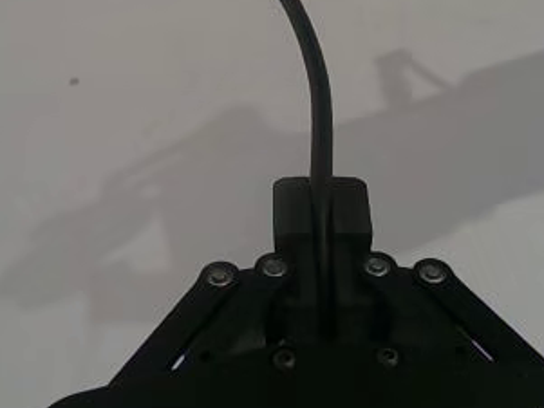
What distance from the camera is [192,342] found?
5.62 inches

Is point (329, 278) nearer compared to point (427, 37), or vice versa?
point (329, 278)

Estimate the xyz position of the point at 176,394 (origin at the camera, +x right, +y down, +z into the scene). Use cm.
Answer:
(-1.5, 3.0, 11.7)

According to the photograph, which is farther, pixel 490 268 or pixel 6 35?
pixel 6 35

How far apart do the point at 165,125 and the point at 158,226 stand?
0.057 meters

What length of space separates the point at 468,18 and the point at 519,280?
0.138m

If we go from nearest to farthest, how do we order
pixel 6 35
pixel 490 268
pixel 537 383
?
pixel 537 383 → pixel 490 268 → pixel 6 35

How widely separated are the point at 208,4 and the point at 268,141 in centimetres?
10.9

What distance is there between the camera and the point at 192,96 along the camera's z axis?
14.14 inches

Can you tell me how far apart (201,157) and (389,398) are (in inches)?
9.23

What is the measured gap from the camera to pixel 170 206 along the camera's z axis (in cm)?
32.7

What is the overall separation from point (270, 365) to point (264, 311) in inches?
1.02

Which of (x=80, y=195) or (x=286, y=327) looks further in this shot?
(x=80, y=195)

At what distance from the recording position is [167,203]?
32.9 centimetres

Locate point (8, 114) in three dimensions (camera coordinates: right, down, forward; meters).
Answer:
(-0.143, -0.049, 0.387)

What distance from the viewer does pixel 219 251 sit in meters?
0.309

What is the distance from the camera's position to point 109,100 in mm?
373

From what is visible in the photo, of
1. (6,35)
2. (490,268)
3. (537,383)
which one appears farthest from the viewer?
(6,35)

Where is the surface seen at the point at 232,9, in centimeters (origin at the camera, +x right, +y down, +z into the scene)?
(-2.2, -10.7, 38.7)

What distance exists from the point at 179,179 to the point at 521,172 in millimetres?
152

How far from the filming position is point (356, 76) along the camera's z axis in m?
0.335

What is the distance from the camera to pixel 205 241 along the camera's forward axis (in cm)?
31.3

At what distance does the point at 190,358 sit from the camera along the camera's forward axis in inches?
5.47
